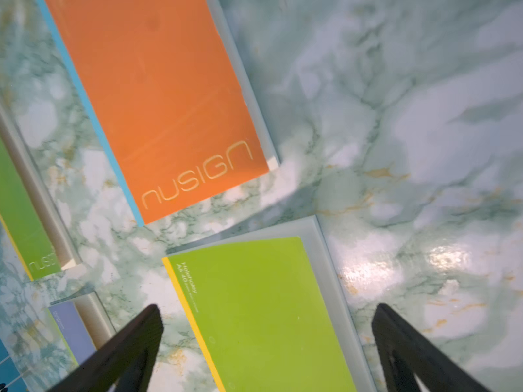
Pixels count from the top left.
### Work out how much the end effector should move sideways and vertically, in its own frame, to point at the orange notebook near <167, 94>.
left by 6.3 cm / up by 7.7 cm

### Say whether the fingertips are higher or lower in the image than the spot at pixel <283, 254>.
lower

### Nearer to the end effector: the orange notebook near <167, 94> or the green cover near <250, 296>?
green cover

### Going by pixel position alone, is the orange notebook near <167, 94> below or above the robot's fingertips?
above

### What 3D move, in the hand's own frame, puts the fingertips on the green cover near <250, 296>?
left by 0.7 cm / down by 5.3 cm / forward by 5.4 cm

